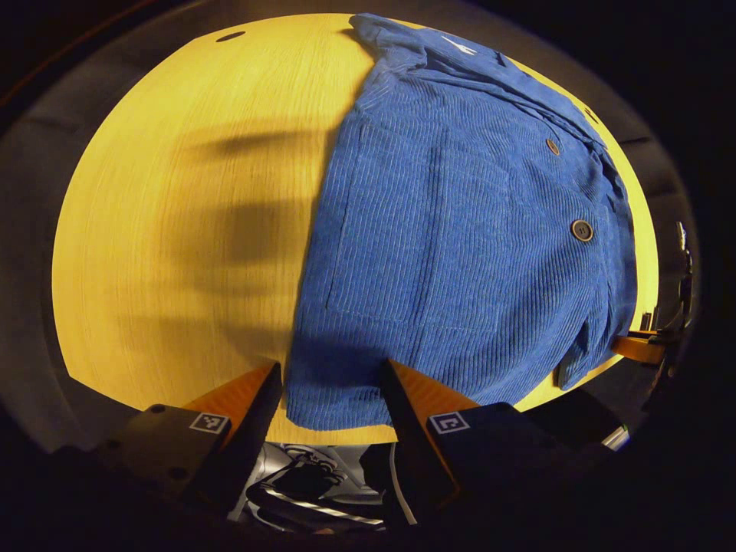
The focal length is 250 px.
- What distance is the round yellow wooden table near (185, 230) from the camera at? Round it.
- Around 13 centimeters.
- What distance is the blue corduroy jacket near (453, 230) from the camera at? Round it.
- Around 15 centimeters.
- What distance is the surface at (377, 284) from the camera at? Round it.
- Around 14 centimeters.
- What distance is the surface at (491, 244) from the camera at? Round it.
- Around 15 centimeters.
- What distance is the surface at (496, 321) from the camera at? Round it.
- Around 16 centimeters.
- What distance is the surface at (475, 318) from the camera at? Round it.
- Around 15 centimeters.
